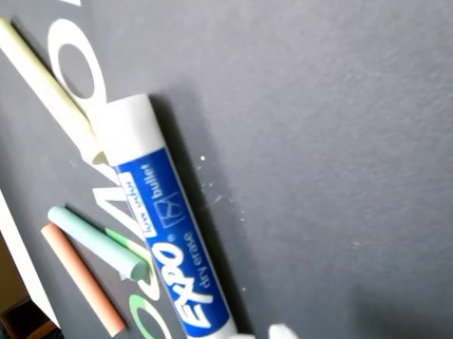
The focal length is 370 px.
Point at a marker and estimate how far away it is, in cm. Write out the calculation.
Pixel: (167, 228)
Endpoints: (143, 235), (192, 216)
Span in the image = √((192 - 143)² + (235 - 216)²) = 53 px
Actual span ≈ 1.6 cm
Distance = focal length × actual span / span in the image = 370 × 1.6 / 53 = 11.2 cm
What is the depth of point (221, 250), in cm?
12.5
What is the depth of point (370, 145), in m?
0.07
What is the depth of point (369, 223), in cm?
8.2
